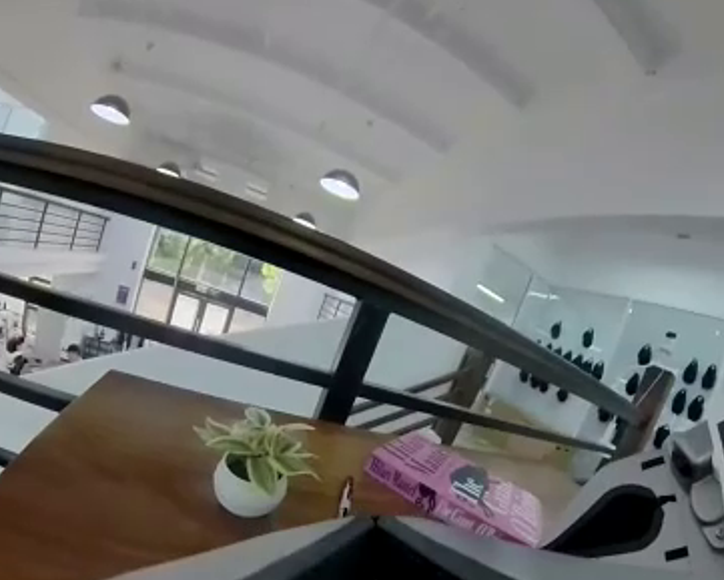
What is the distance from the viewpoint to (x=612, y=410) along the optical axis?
90.5 cm

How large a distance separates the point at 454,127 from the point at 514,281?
220.7cm

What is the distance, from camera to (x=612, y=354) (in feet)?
9.575

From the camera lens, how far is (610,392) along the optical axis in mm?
862

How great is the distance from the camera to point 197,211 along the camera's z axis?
16.66 inches

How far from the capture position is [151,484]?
187mm

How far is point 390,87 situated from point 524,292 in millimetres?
3213

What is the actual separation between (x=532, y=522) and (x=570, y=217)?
2.488 m

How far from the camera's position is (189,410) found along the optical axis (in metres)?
0.332

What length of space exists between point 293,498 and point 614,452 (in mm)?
1536

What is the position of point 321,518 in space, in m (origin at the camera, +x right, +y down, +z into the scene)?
(-0.040, 0.210, 0.226)

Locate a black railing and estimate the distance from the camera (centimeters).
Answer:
(129, 189), 38.7 centimeters

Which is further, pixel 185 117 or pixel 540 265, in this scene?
pixel 185 117

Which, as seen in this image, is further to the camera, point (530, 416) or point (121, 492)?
point (530, 416)

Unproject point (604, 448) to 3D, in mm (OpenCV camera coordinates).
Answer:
(1080, 637, 972)

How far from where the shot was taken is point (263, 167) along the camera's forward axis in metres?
5.503

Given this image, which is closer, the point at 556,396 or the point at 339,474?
the point at 339,474

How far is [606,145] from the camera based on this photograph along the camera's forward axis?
1.960 metres
